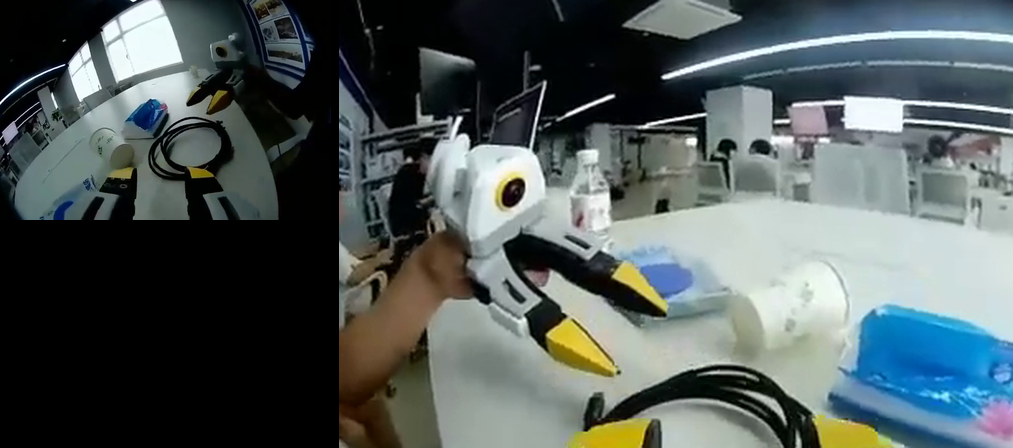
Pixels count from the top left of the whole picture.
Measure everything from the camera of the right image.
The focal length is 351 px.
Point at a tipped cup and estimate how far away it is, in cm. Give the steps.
Position in the image: (792, 308)
Opposite edges: (732, 321), (847, 290)
Apparent span = √((847 - 732)² + (321 - 290)²) = 119 px
Real span ≈ 9.7 cm
Distance = focal length × real span / apparent span = 351 × 9.7 / 119 = 28.6 cm
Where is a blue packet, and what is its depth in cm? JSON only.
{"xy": [671, 277], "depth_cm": 42.0}
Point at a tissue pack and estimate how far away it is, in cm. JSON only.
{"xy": [939, 372], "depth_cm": 18.7}
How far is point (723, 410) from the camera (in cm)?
21.6
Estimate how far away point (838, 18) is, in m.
3.150
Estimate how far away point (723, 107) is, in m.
5.054
